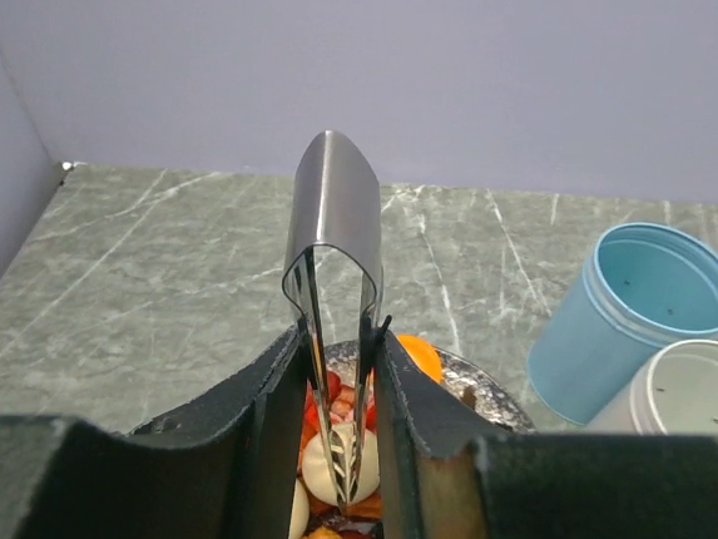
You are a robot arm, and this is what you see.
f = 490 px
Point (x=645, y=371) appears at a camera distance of 30.2 cm.
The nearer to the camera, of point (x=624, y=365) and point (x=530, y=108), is point (x=624, y=365).
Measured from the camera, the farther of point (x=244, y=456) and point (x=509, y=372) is point (x=509, y=372).
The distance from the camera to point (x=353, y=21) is 50.5 cm.
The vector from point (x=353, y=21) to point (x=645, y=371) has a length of 41.9 cm.
